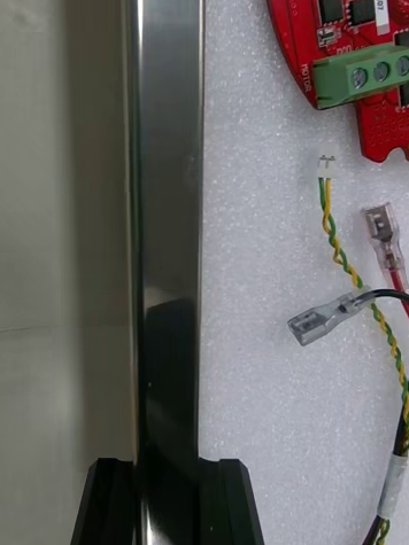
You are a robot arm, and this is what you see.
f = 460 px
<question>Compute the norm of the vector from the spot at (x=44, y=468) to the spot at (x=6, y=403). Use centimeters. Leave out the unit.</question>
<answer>2.6</answer>
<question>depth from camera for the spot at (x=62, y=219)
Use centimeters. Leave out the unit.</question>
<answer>11.6</answer>
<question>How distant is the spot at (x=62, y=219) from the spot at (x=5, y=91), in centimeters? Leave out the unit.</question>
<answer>3.4</answer>
